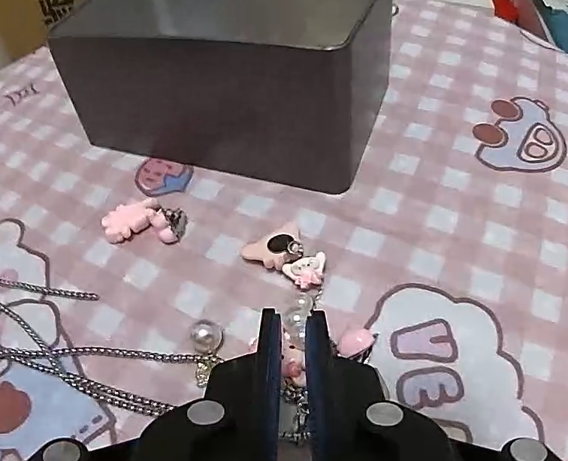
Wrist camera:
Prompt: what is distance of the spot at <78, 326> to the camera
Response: 0.161 metres

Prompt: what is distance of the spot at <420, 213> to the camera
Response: 0.180 metres

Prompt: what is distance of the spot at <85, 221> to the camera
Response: 0.194 metres

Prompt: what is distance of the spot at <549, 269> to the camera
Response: 0.157 metres

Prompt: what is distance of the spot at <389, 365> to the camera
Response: 0.142 metres

